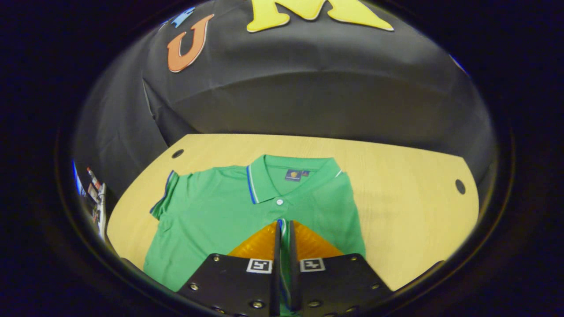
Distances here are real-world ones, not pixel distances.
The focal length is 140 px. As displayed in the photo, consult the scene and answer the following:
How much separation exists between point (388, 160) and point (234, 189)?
310 millimetres

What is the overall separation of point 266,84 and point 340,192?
0.306 metres

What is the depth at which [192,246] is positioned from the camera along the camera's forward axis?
137 millimetres

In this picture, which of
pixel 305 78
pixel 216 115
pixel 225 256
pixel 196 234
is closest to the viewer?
pixel 225 256

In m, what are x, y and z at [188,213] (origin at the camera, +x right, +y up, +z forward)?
(-0.172, -0.106, 0.196)

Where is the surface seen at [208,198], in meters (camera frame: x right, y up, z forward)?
(-0.134, -0.074, 0.220)

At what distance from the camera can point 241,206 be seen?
20.3 centimetres

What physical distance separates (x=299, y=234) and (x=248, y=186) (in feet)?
0.491

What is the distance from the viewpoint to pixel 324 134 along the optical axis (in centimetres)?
33.9

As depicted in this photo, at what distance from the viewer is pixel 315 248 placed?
86 millimetres

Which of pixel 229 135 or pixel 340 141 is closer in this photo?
pixel 340 141

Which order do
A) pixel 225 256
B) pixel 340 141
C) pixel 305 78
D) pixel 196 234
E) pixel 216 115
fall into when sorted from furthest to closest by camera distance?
pixel 216 115 → pixel 340 141 → pixel 305 78 → pixel 196 234 → pixel 225 256

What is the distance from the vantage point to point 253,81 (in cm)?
29.2

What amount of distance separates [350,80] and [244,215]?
1.109ft

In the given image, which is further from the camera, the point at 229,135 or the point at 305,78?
the point at 229,135

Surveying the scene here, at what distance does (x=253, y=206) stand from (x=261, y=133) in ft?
0.885

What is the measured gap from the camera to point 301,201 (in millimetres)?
197

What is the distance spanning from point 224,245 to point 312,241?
0.127 m

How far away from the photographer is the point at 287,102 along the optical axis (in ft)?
1.015

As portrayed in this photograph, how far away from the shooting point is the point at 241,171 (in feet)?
0.881

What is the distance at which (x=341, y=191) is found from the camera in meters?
0.198

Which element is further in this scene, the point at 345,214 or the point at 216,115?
the point at 216,115

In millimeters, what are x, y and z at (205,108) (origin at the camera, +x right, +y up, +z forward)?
(-271, 211, 399)
